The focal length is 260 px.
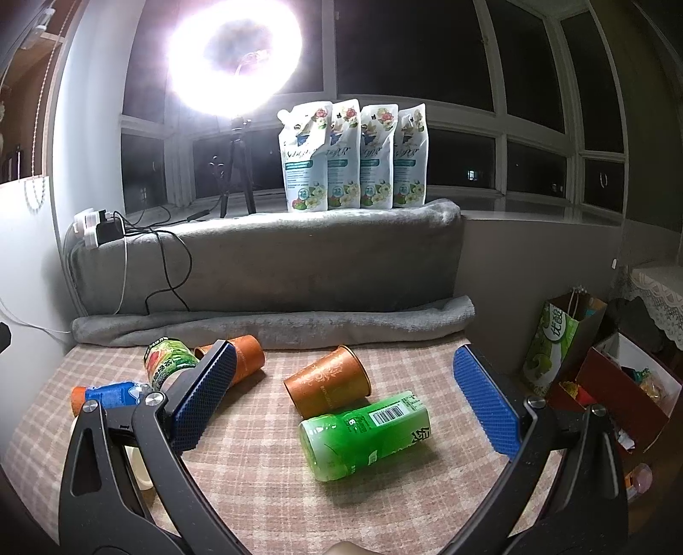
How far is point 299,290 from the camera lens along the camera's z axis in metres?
0.41

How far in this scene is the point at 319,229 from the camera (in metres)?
0.38

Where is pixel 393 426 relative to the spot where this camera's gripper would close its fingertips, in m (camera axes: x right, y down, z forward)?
(0.043, 0.099, 0.066)

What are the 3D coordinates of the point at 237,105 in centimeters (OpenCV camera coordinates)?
(-19.5, -30.3, 38.8)

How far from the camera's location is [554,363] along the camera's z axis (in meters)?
0.43

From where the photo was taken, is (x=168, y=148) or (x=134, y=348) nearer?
(x=134, y=348)

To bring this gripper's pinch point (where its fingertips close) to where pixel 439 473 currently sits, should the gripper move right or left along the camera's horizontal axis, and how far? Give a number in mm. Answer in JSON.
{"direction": "right", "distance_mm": 90}

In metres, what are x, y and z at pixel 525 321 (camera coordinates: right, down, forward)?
(0.424, 0.121, 0.495)

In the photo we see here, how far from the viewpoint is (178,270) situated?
37.6cm

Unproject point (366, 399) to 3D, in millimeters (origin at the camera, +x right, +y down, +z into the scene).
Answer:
(28, 157, 289)

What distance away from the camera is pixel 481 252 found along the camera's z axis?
42.0 centimetres

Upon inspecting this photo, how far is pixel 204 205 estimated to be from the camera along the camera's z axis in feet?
3.32

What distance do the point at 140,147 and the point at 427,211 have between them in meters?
1.02

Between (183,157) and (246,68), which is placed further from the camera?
(183,157)

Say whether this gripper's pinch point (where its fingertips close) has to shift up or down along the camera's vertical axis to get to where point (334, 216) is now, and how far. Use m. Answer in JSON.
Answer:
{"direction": "up", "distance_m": 0.115}

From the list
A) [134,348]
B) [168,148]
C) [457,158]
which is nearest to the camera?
[134,348]

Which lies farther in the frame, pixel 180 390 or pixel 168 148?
pixel 168 148

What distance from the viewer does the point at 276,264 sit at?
1.280 feet

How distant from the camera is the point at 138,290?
379mm

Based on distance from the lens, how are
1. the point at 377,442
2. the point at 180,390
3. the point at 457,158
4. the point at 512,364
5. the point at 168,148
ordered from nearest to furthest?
the point at 180,390 → the point at 377,442 → the point at 512,364 → the point at 168,148 → the point at 457,158

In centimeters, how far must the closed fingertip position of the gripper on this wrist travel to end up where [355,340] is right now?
26.9

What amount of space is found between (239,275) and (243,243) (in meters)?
0.05

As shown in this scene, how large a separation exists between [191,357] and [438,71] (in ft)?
4.58

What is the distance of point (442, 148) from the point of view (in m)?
1.08

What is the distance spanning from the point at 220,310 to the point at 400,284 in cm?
30.5

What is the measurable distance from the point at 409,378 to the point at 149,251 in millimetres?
454

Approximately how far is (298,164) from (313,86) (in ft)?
2.39
